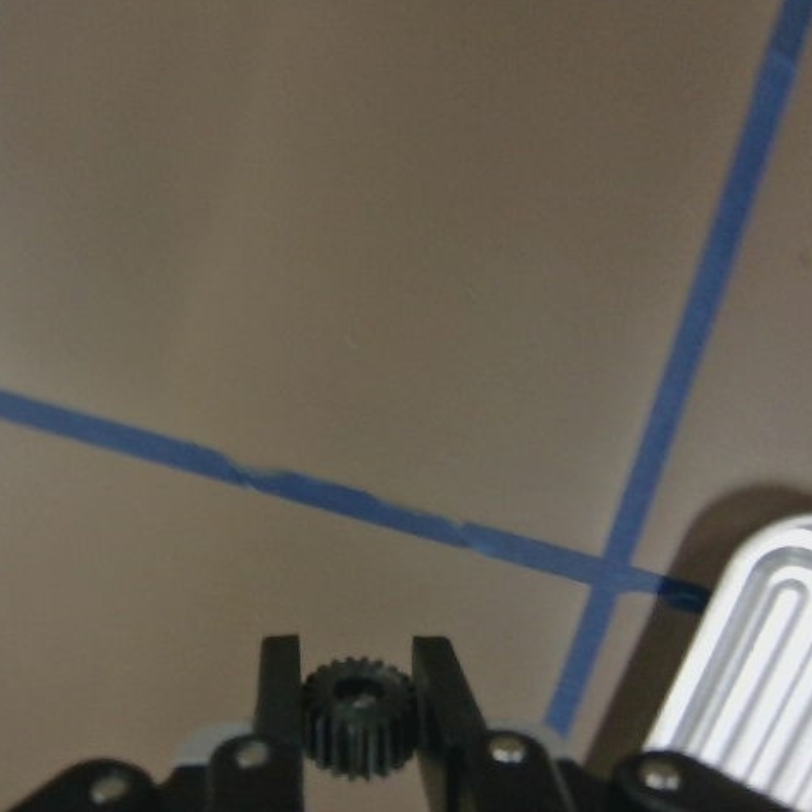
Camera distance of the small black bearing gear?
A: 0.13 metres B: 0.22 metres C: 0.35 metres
A: 0.13 metres
